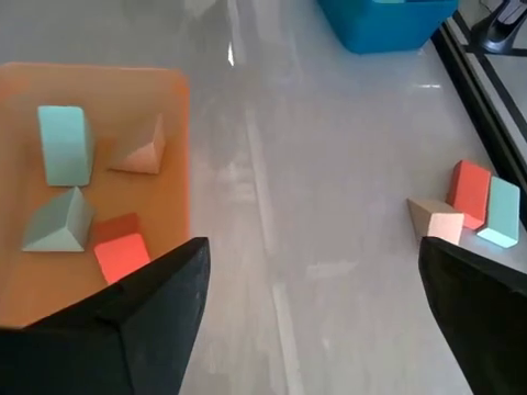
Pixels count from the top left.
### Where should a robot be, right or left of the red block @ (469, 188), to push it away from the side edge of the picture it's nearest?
right

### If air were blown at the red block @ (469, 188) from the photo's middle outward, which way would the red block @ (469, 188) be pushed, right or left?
right

